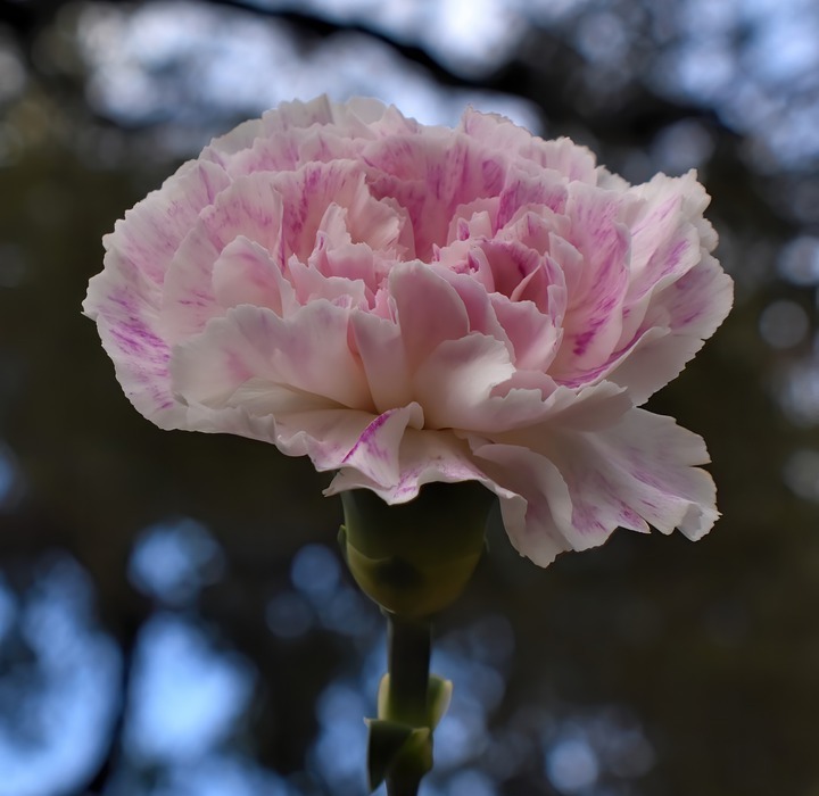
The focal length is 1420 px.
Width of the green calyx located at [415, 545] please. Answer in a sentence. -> The green calyx located at [415, 545] measures 1.5 cm across.
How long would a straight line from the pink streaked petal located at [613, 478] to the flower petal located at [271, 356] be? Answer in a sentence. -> The actual distance between the pink streaked petal located at [613, 478] and the flower petal located at [271, 356] is close to 3.8 cm.
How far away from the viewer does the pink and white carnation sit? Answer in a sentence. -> The scene depth at the pink and white carnation is 14.4 cm.
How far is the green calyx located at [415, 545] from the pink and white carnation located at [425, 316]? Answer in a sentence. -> The vector from the green calyx located at [415, 545] to the pink and white carnation located at [425, 316] has a length of 2.4 cm.
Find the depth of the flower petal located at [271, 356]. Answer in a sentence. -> From the look of it, the flower petal located at [271, 356] is 14.3 cm from the camera.
